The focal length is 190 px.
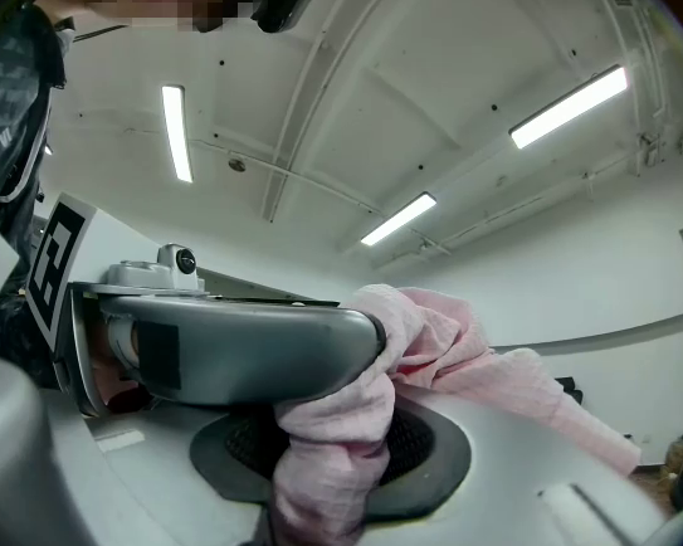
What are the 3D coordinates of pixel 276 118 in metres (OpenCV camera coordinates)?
(-0.736, -1.813, 1.830)

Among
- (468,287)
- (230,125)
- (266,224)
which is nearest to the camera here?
(230,125)

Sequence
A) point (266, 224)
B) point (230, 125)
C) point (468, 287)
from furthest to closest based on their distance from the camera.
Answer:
1. point (266, 224)
2. point (468, 287)
3. point (230, 125)

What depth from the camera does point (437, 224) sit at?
283.2 centimetres

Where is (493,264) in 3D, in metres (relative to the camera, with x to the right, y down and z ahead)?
(2.159, -0.140, 2.327)

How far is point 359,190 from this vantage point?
8.794ft

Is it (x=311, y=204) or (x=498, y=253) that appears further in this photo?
(x=311, y=204)

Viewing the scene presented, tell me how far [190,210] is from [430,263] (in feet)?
14.539

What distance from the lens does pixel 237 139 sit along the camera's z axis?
2055 millimetres

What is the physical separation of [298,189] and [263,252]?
1.275 metres

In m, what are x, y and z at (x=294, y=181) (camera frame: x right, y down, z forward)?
(-0.634, -1.275, 2.480)

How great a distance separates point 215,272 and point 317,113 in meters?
2.659

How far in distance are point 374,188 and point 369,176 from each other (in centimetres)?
20.7

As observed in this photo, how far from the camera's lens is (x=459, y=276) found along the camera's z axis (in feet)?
9.140

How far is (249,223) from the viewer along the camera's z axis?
3210mm

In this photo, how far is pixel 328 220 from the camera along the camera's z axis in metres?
3.397

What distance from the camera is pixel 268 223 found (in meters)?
3.382

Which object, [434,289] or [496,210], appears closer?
[496,210]

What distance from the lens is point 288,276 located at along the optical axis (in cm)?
332.7

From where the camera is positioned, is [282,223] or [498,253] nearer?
[498,253]

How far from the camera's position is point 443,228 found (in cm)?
281.6

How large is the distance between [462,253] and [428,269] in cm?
70.9

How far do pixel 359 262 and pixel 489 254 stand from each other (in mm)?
2488
